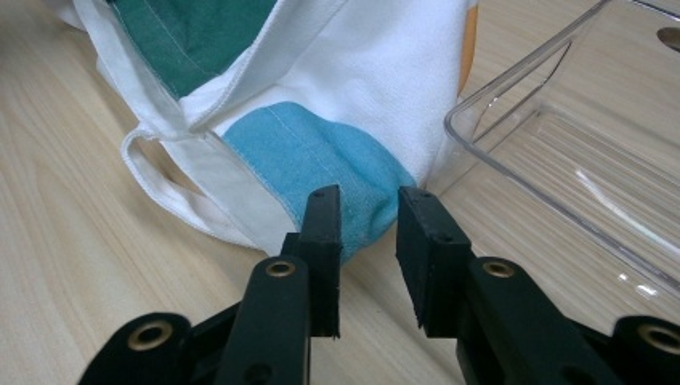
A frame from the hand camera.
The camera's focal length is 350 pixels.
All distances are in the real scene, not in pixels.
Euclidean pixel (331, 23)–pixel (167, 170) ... 0.126m
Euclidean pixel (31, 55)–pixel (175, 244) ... 0.223m
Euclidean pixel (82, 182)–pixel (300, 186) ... 0.149m
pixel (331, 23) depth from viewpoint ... 0.167m
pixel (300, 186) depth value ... 0.136m
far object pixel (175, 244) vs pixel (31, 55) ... Pixel (31, 55)
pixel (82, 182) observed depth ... 0.201m
